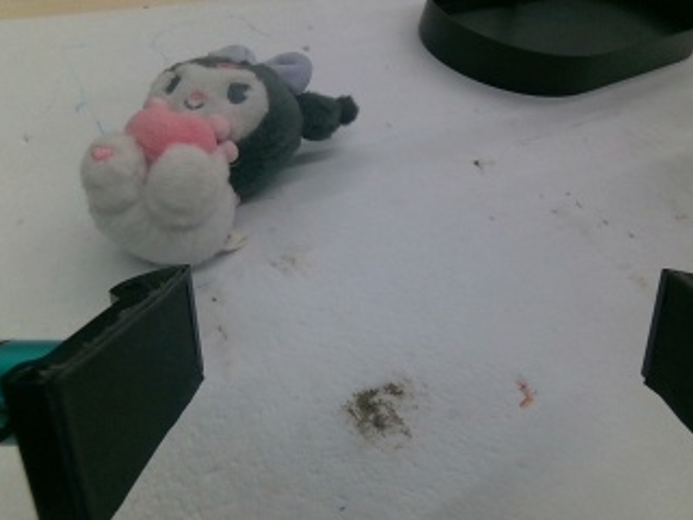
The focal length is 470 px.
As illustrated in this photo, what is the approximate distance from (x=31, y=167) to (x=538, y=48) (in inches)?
14.33

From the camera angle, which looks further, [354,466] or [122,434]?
[354,466]

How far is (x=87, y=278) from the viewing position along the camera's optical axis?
0.189 meters

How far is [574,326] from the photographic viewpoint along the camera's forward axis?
195mm

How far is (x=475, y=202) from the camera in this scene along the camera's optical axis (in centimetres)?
24.1

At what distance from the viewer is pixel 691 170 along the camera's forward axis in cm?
28.2

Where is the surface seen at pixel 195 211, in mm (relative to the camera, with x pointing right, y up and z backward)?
(-52, 17, -168)

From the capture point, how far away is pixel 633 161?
281 mm

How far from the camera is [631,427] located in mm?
166

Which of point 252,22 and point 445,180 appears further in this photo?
point 252,22

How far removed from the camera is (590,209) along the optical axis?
247mm

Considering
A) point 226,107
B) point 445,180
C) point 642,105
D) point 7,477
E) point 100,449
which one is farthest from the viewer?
point 642,105

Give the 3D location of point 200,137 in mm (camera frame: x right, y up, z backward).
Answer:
(-53, 44, -174)

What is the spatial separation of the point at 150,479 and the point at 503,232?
17.8cm

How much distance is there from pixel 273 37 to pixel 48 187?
192 mm

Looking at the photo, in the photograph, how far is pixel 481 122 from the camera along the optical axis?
0.292 m

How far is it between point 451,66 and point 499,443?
0.880 ft

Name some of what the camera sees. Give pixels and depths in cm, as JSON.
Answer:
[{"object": "black-and-white plush toy", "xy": [198, 152], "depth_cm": 16.6}]
